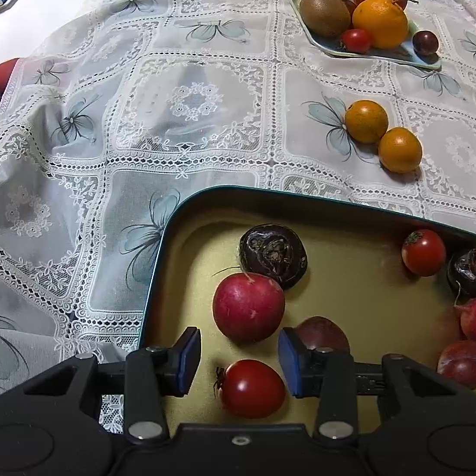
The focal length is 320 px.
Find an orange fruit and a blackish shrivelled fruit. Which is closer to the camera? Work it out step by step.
Orange fruit: pixel (377, 14), depth ≈ 26.7 cm
Blackish shrivelled fruit: pixel (271, 251), depth ≈ 19.6 cm
Comparison: 19.6 < 26.7
Answer: blackish shrivelled fruit
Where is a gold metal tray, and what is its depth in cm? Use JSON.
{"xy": [355, 282], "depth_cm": 22.1}
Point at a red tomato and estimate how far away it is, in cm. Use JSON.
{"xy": [423, 247], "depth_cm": 20.7}
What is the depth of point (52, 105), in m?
0.27
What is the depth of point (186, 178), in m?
0.24
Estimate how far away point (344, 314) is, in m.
0.21
